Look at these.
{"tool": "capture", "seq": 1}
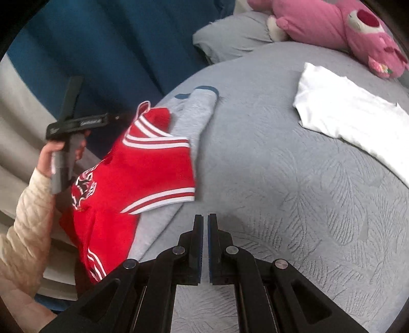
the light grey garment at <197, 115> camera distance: 21.8 cm.
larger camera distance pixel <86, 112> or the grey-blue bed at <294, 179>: Pixel <86, 112>.
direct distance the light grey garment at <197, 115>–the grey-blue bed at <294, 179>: 15.7 cm.
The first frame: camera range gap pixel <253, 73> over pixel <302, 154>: 14.4 cm.
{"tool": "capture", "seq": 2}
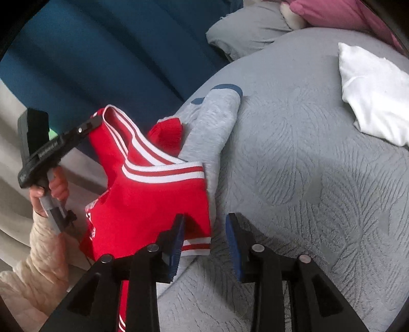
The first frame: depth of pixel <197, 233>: 9.7 cm.
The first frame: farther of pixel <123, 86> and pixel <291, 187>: Pixel <123, 86>.
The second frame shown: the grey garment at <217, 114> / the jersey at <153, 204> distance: 11.4 cm.
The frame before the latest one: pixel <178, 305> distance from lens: 12.5 cm.
